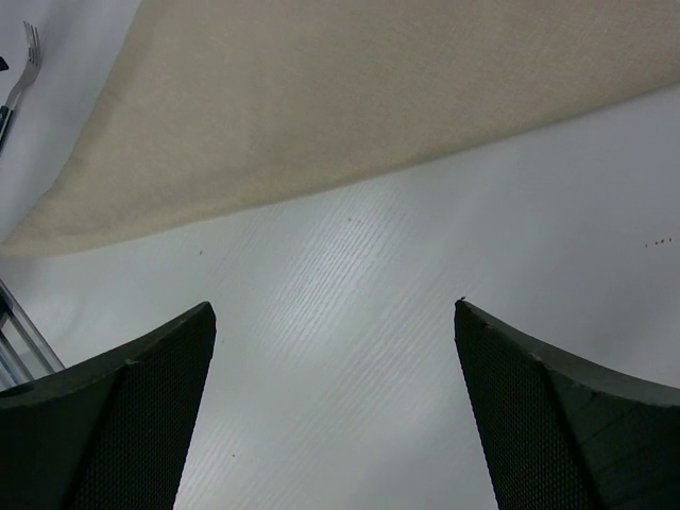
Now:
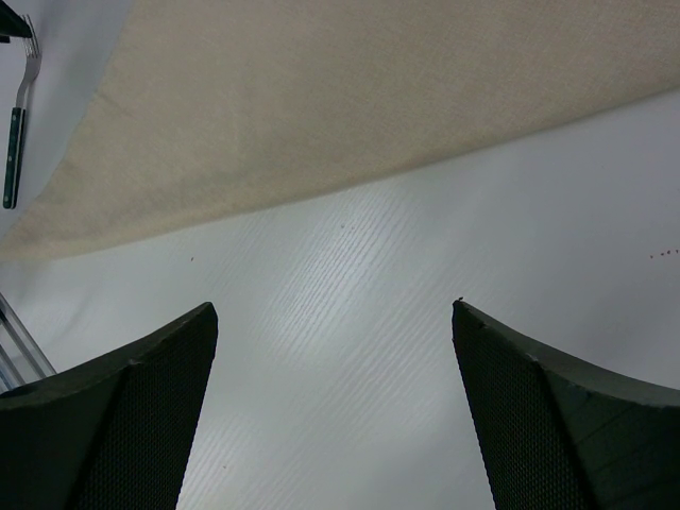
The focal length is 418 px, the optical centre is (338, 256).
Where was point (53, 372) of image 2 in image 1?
[60, 368]
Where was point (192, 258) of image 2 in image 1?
[201, 252]
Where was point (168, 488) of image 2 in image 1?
on the gripper
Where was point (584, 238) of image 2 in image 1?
[583, 229]
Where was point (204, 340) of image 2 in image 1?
on the gripper
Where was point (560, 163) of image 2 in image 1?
[559, 157]
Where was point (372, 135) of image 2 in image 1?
[378, 131]
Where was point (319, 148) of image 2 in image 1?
[326, 144]
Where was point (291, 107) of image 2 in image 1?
[299, 105]
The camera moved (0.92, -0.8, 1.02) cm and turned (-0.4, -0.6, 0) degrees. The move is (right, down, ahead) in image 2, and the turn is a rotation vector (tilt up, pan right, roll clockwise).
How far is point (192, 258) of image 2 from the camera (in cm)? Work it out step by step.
Same point in image 1: (201, 252)
Lens distortion: small
Without the rotation = (201, 252) rotated by (0.4, 0.6, 0) degrees = (206, 249)
Parallax in x = 206 - 192 = 14 px
Pixels from centre = 206 - 338 = -132 px
Depth = (focal length * move right - pixels from centre * move ahead) / parallax = (418 * 0.92 - (-132) * 1.02) / 14 = (384.56 - (-134.64)) / 14 = 519.2 / 14 = 37.1 cm
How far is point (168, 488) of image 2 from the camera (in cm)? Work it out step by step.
Same point in image 1: it moves with the camera, so can't triangulate
Estimated depth: about 10.8 cm
